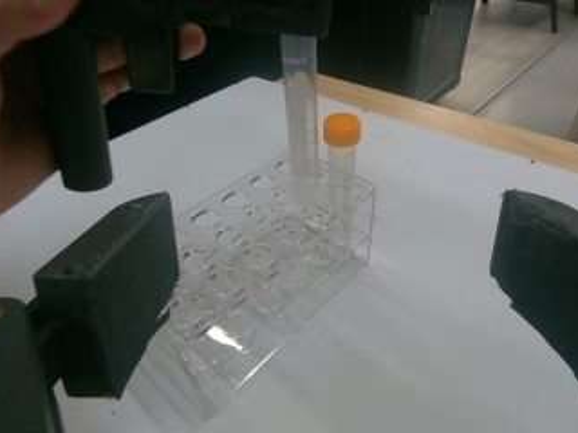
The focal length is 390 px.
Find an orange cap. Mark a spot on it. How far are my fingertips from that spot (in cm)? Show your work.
Where the fingertips would meet: pixel (337, 239), depth ≈ 11.2 cm
Orange cap: pixel (342, 121), depth ≈ 21.7 cm
Ahead = object depth - fingertip depth = 21.7 - 11.2 = 10.5 cm
Right of the fingertips ≈ 1.1 cm
Down from the fingertips ≈ -5.9 cm
Straight-line distance = √(ahead² + right² + down²) = √(10.5² + 1.1² + (-5.9)²) = 12.1 cm
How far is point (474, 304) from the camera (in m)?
0.27
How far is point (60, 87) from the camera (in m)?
0.17
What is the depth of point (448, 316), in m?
0.26
